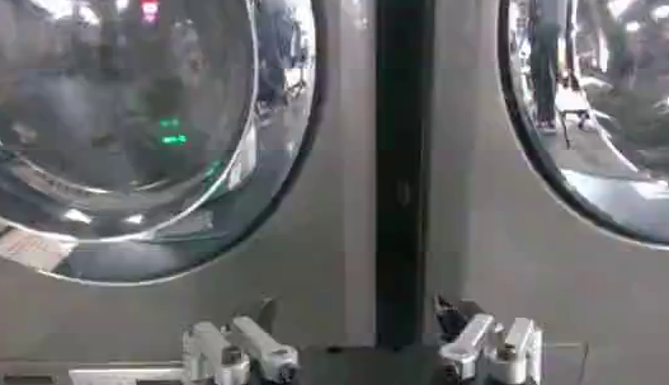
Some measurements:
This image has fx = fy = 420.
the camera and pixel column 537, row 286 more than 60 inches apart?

no

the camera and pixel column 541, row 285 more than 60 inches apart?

no

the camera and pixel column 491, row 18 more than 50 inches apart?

no

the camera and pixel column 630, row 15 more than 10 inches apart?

yes

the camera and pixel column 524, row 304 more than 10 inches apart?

yes

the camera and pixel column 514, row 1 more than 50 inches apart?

no

